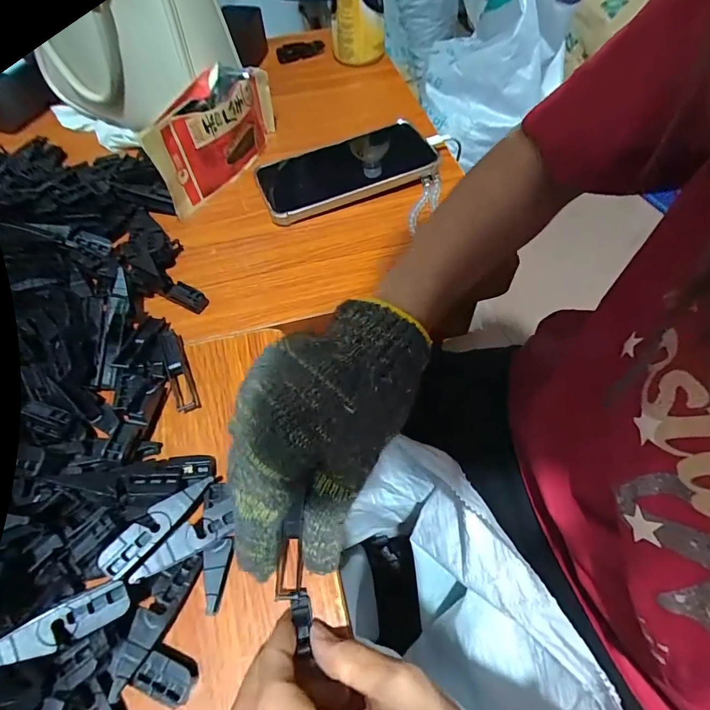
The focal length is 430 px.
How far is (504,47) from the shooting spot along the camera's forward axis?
0.809m

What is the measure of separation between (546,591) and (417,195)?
1.086 ft

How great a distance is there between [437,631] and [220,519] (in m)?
0.312

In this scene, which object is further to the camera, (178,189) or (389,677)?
(178,189)

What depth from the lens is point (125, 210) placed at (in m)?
0.393

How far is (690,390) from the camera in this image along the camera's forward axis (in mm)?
192

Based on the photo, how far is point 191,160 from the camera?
38.4 centimetres

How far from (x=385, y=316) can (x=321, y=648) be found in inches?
6.48

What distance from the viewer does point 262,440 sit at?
189 millimetres

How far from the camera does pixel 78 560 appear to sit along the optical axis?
224 millimetres

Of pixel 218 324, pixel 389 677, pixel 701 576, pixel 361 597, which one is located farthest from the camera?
pixel 361 597

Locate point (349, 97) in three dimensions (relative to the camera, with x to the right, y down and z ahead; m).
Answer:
(-0.007, -0.306, 0.508)

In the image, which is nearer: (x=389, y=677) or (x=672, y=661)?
(x=389, y=677)

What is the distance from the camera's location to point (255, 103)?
1.417ft

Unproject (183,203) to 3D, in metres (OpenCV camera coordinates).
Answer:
(-0.158, -0.139, 0.392)

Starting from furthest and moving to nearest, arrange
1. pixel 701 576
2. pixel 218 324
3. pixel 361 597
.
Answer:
pixel 361 597
pixel 218 324
pixel 701 576

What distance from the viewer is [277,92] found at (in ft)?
1.702

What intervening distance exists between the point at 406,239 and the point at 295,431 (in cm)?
24.5

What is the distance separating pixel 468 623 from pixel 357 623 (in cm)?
14.6

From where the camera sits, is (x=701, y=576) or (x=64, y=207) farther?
(x=64, y=207)

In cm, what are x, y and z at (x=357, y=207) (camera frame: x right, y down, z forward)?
(0.2, -13.8, 40.0)

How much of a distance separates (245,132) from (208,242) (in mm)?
122

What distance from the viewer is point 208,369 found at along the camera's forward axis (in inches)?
12.24
